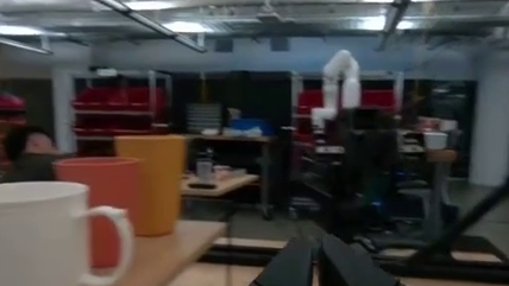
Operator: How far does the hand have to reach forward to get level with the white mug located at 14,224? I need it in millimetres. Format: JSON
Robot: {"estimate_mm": 120}
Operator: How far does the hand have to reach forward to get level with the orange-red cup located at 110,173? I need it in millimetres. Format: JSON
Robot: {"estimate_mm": 250}
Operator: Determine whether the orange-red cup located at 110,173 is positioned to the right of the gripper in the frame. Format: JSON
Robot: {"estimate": false}
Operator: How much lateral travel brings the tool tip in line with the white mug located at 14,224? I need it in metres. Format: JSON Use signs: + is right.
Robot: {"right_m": -0.181}
